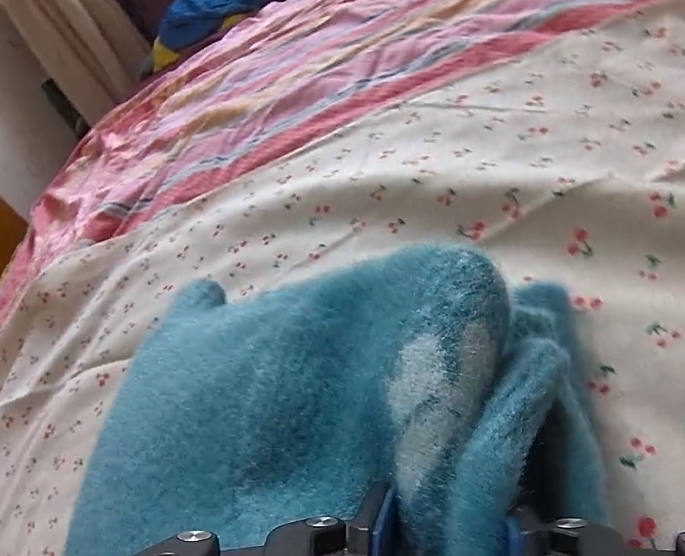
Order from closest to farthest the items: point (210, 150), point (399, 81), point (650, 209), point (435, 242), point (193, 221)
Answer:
point (650, 209) → point (435, 242) → point (399, 81) → point (193, 221) → point (210, 150)

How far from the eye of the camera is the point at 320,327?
174mm

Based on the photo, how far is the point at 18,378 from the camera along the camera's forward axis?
1.763ft

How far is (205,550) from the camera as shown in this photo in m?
0.080

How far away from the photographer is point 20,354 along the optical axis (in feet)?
1.850

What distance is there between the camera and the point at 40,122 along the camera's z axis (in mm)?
2195

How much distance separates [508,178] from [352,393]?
0.653ft

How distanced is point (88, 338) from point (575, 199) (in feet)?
1.430

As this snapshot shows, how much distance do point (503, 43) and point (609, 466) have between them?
37.3 cm

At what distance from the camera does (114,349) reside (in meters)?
0.462

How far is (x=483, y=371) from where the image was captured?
0.132 m

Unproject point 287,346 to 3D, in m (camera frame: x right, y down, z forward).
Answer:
(-0.016, 0.020, 0.174)

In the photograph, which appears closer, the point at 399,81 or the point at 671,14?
the point at 671,14

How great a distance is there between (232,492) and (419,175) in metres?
0.251

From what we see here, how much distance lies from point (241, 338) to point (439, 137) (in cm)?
25.5

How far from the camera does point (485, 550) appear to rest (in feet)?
0.329

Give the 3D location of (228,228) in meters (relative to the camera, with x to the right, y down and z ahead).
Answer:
(-0.094, -0.041, 0.474)

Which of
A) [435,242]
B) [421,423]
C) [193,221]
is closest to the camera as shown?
[421,423]

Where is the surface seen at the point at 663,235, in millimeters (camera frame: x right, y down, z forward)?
(143, -22, 236)

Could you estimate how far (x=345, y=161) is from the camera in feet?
1.456

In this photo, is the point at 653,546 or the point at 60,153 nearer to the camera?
the point at 653,546

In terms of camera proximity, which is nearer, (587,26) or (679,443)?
(679,443)

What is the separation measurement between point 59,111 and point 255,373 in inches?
100.83
